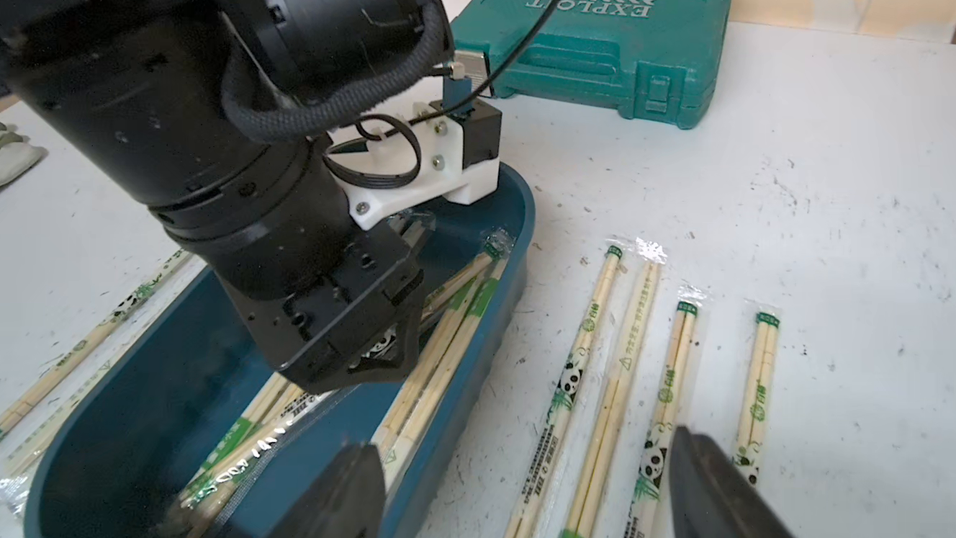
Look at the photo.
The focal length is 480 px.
<question>sideways + vertical offset from gripper axis to the green tool case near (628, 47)
Report lengths in centimetres. A rough figure will do.</question>
<answer>9 to the right; 1 up</answer>
<question>How far are the tips of the gripper jaws from the smooth plastic tray near (142, 431)? Report lengths in centimetres. A rough figure will do. Leave out the unit.</question>
<answer>26</answer>
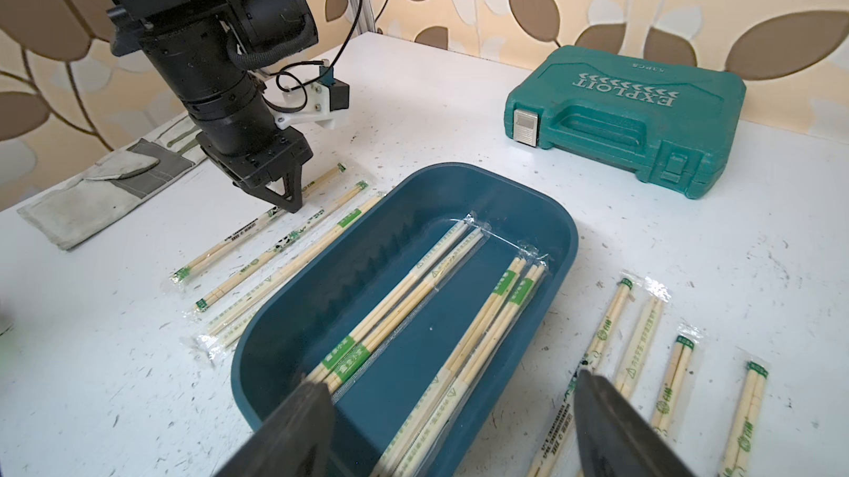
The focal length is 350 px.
<question>How far are the tips of the gripper jaws from the smooth plastic tray near (313, 312)? Report lengths in centimetres. A rough figure will do. Leave out the unit.</question>
<answer>23</answer>
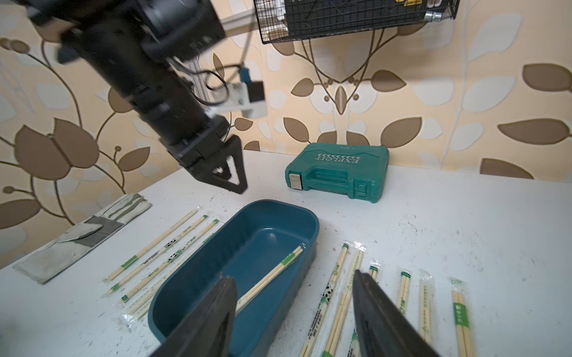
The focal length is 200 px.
<question>How far are the tips of the gripper jaws from the smooth plastic tray near (271, 226)? Report lengths in centimetres. A rough figure will do. Leave out the unit.</question>
<answer>33</answer>
